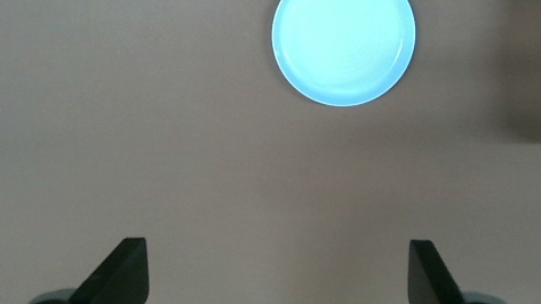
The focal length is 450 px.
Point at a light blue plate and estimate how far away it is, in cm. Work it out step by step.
Position in the image: (343, 29)
Edges: (272, 34), (414, 34)
Size in pixels = 414 - 272 = 142 px
True size ~ 18.4 cm
Distance = focal length * true size / size in pixels = 450 * 18.4 / 142 = 58.3 cm
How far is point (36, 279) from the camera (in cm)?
65.5
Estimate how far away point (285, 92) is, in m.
0.603
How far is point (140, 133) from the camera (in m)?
0.613
